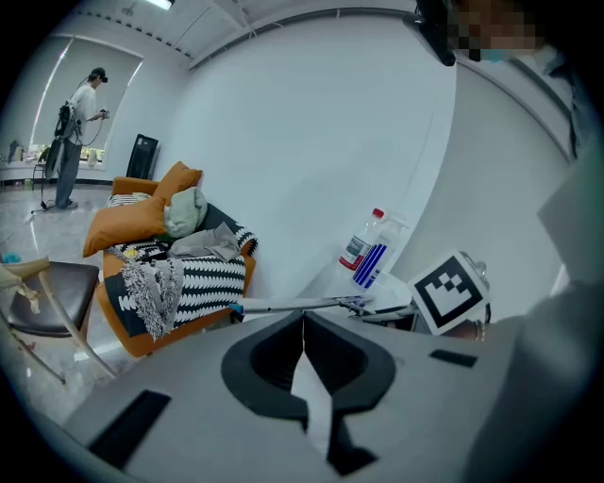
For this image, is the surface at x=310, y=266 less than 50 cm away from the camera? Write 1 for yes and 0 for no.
0
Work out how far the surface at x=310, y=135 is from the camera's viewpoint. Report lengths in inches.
23.9 in from the camera.
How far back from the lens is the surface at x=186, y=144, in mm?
The surface at x=186, y=144 sits about 1148 mm away.
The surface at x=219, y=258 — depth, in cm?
56.4 cm, roughly.
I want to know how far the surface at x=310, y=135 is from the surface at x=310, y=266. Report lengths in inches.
About 25.4 in, straight-line.
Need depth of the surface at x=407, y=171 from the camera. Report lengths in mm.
Its depth is about 457 mm.
